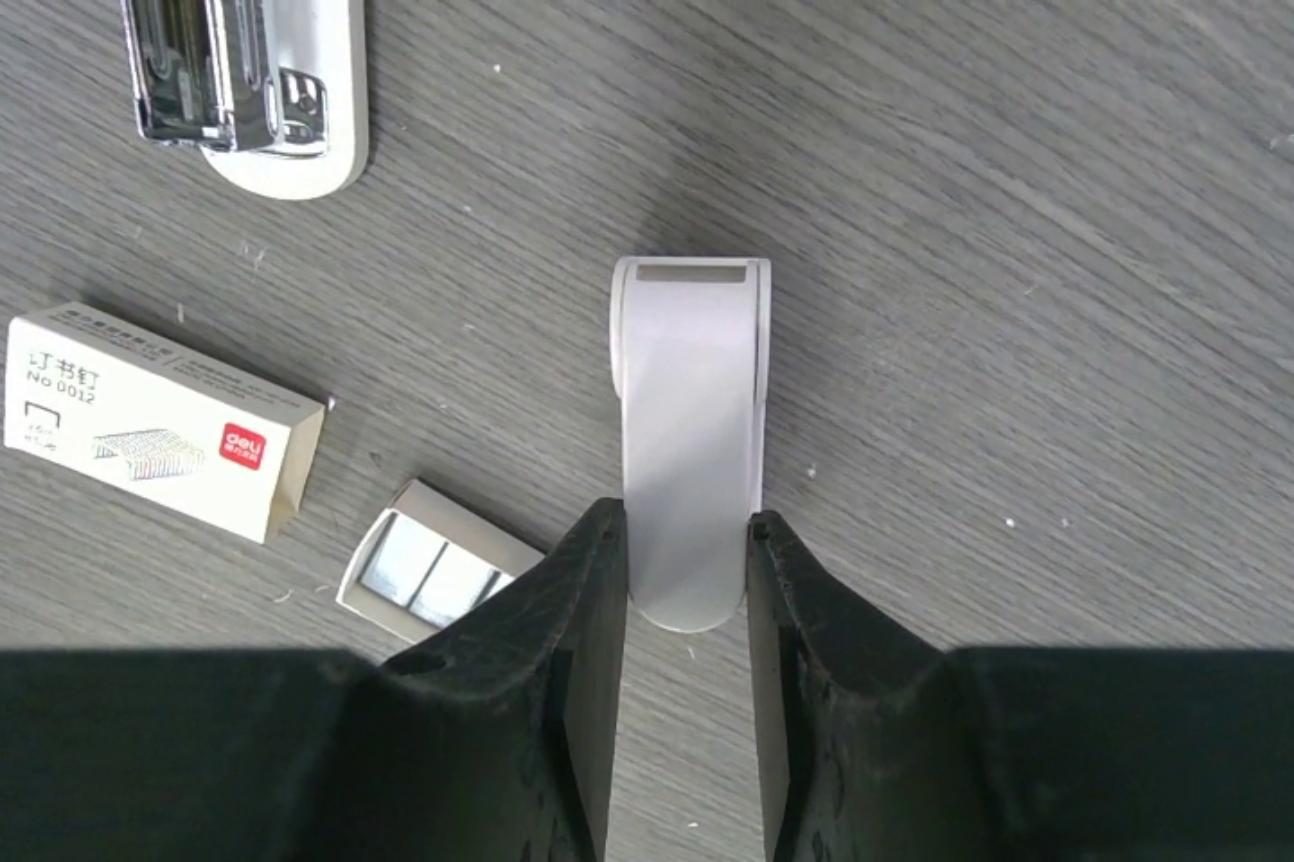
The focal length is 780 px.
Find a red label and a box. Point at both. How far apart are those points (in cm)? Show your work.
Red label: at (241, 449), depth ≈ 15.4 cm
Box: at (135, 412), depth ≈ 15.2 cm
Difference across the image ≈ 2.1 cm
Depth difference = 15.4 - 15.2 = 0.2 cm
Straight-line distance = sqrt(difference across the image^2 + depth difference^2) = sqrt(2.1^2 + 0.2^2) = 2.1 cm
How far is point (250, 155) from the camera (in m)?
0.137
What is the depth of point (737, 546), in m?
0.135
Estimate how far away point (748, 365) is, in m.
0.123
